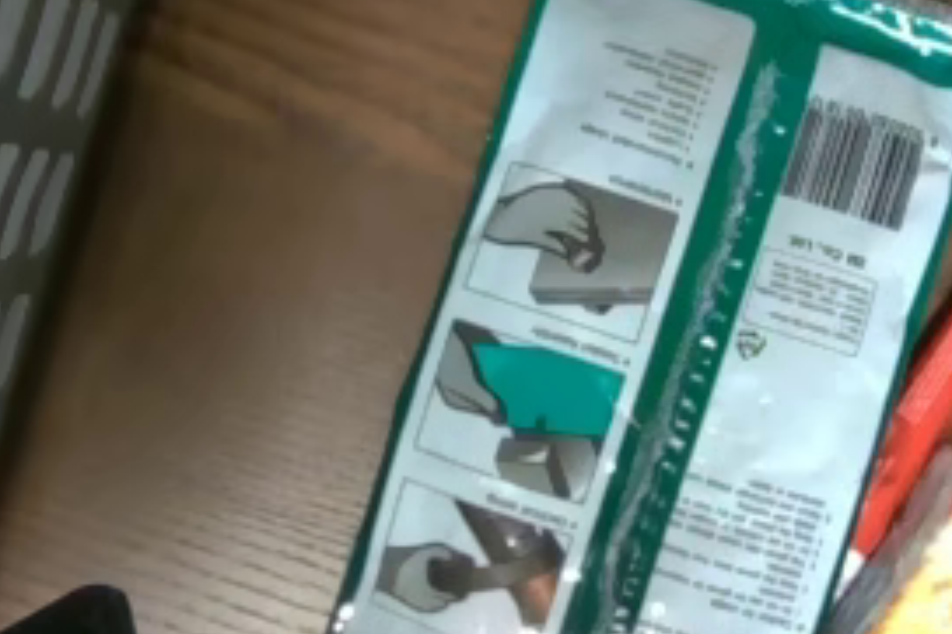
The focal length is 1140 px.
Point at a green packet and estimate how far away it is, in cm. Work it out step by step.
Location: (733, 141)
Endpoints: (411, 378), (850, 520)
Apparent span = √((850 - 411)² + (520 - 378)²) = 461 px
Actual span ≈ 13.1 cm
Depth = focal length · actual span / apparent span = 1140 · 13.1 / 461 = 32.4 cm
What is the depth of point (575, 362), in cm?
32.0
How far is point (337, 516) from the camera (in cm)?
33.4
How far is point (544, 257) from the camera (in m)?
0.321
